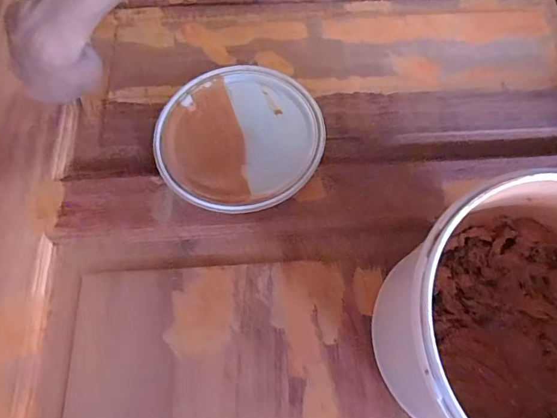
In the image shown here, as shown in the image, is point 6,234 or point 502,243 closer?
point 502,243

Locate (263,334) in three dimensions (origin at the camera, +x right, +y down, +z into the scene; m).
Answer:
(-0.012, 0.113, 0.415)

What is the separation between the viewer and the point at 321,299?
425 millimetres

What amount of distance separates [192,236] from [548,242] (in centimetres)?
31.7

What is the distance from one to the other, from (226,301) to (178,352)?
0.193 ft

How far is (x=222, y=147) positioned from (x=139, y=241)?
12.5 cm

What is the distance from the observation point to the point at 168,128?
1.586 ft

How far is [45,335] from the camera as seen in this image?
433 millimetres

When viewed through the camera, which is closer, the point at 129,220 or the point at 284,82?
the point at 129,220

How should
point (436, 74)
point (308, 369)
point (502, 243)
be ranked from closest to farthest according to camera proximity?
point (502, 243) → point (308, 369) → point (436, 74)

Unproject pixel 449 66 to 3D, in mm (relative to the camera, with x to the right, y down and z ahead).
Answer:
(205, -170, 498)

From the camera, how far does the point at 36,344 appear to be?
16.93 inches

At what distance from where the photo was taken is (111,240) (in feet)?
1.474

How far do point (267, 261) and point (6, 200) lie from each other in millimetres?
269

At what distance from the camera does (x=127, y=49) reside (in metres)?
0.520

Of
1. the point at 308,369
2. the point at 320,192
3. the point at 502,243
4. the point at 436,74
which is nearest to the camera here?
the point at 502,243

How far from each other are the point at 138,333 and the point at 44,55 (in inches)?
9.88

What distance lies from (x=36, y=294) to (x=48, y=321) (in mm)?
28

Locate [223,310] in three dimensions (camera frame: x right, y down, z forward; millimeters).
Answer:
(-49, 93, 422)

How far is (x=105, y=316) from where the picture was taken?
43.6cm

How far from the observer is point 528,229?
1.084ft

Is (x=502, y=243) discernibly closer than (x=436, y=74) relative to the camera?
Yes

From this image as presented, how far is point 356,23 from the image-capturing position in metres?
0.528
